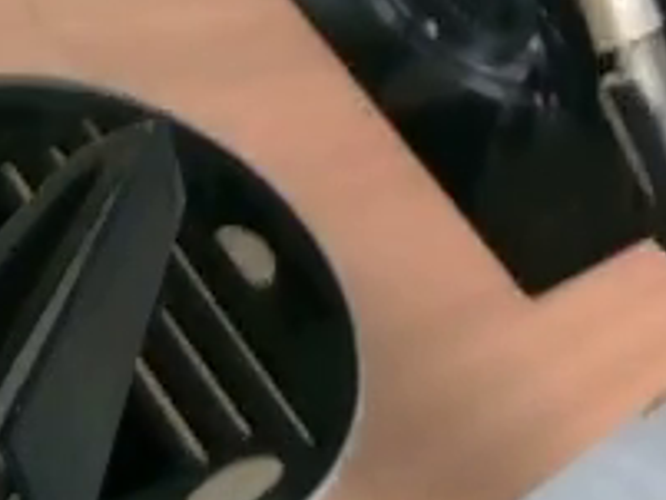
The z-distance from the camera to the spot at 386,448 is 55.6 cm.
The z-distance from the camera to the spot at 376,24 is 79.3 cm.
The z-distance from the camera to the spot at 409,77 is 77.6 cm.
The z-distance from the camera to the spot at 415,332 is 62.0 cm.
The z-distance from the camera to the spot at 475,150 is 76.6 cm.
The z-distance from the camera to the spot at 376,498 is 53.4 cm.
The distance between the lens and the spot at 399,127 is 73.2 cm.
